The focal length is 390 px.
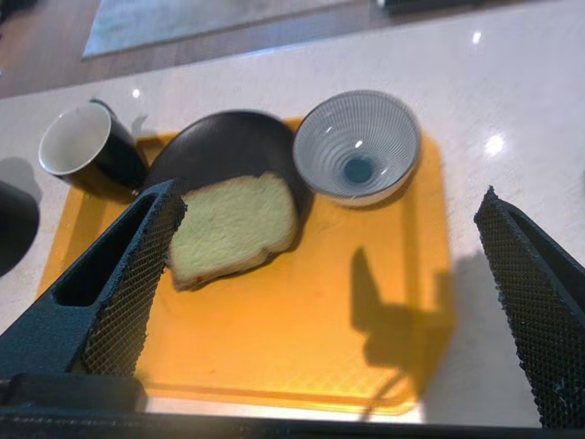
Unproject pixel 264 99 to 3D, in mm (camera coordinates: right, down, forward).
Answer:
(-36, -150, 491)

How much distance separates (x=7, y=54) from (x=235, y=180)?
8.469 feet

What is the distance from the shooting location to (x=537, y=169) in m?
0.37

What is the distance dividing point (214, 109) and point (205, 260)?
0.22 meters

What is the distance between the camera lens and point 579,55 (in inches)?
16.03

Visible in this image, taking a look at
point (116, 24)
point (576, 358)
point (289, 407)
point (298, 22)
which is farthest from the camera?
point (116, 24)

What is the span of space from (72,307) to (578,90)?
1.582 feet

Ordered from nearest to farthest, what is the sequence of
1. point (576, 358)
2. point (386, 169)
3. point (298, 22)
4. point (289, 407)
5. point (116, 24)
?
point (576, 358), point (289, 407), point (386, 169), point (298, 22), point (116, 24)

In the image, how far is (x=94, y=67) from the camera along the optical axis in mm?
1985

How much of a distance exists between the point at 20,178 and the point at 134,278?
0.58 m

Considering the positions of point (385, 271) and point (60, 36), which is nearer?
point (385, 271)

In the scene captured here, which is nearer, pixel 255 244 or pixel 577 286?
pixel 577 286

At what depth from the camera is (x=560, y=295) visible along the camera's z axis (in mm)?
79

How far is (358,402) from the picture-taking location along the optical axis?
12.82 inches

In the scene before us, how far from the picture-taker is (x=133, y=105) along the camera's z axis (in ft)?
1.80

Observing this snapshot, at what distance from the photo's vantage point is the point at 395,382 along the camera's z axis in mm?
330

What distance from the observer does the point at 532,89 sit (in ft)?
1.33

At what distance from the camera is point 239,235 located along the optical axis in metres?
0.39

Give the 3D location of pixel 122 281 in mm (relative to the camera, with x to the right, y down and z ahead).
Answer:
(-36, 13, 83)

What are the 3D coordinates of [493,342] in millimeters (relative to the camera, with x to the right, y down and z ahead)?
(167, 103, 324)

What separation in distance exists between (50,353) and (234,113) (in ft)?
1.36

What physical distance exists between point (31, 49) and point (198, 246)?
97.33 inches
